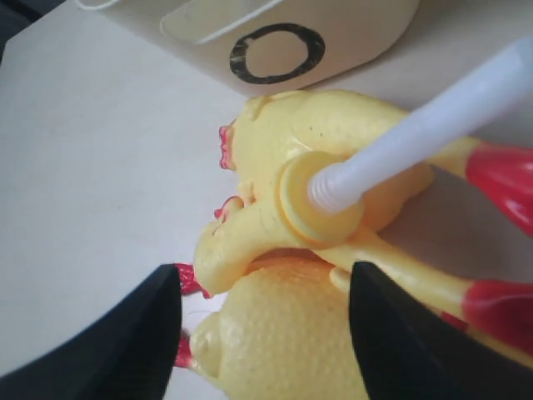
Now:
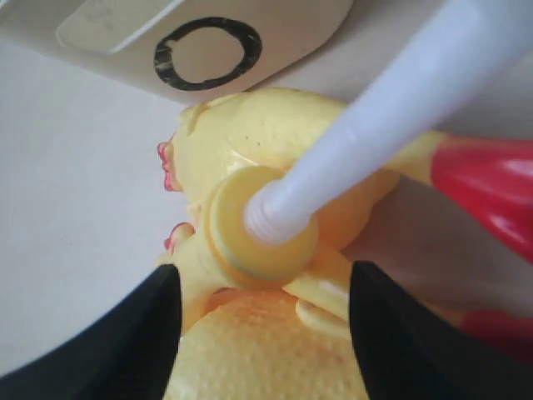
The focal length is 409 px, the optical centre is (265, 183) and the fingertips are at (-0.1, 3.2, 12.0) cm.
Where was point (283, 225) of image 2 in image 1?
[342, 197]
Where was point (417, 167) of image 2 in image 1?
[455, 163]
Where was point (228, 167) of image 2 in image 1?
[288, 151]
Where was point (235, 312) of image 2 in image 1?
[277, 272]
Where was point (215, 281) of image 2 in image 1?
[273, 239]
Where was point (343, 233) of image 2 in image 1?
[379, 220]
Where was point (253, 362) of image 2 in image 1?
[292, 311]
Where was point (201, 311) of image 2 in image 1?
[244, 271]
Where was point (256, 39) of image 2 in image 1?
[321, 45]
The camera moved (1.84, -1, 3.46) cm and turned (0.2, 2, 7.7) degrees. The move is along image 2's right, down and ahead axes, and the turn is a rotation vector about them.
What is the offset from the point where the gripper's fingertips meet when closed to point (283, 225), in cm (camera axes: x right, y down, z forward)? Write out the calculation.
In image 1: (342, 197)
Lens distortion: small
Corrected for the turn = (342, 197) rotated by (-0.2, -2, -7.7) degrees = (329, 189)
Parallax in x = 329 − 283 = 46 px
Pixels from centre = 329 − 265 = 64 px
Depth = (focal length × move right − pixels from centre × move ahead) ÷ parallax = (409 × 1.84 − 64 × 3.46) ÷ 46 = (752.56 − 221.44) ÷ 46 = 531.12 ÷ 46 = 11.5 cm
Right of the camera = (x − centre x) × depth ÷ focal length = (283 − 265) × 11.5 ÷ 409 = 0.5 cm
Down from the camera = (y − centre y) × depth ÷ focal length = (225 − 183) × 11.5 ÷ 409 = 1.2 cm
Offset = (right, down, depth) − fingertips = (0.5, 1.2, 11.5) − (-0.1, 3.2, 12.0) = (0.6, -2.0, -0.5) cm
Between the fingers? no
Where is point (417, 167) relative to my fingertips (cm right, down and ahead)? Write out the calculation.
In image 1: (455, 163)
Lens distortion: small
Corrected for the turn = (455, 163) rotated by (-0.2, -2, -7.7) degrees = (434, 141)
Parallax in y = 141 − 167 = -26 px
Pixels from centre = 141 − 183 = -42 px
Depth = (focal length × move down − pixels from centre × move ahead) ÷ parallax = (409 × (-1) − (-42) × 3.46) ÷ (-26) = (-409 − (-145.32)) ÷ (-26) = -263.68 ÷ (-26) = 10.1 cm
Right of the camera = (x − centre x) × depth ÷ focal length = (417 − 265) × 10.1 ÷ 409 = 3.8 cm
Down from the camera = (y − centre y) × depth ÷ focal length = (167 − 183) × 10.1 ÷ 409 = -0.4 cm
Offset = (right, down, depth) − fingertips = (3.8, -0.4, 10.1) − (-0.1, 3.2, 12.0) = (3.9, -3.6, -1.9) cm
Between the fingers? no
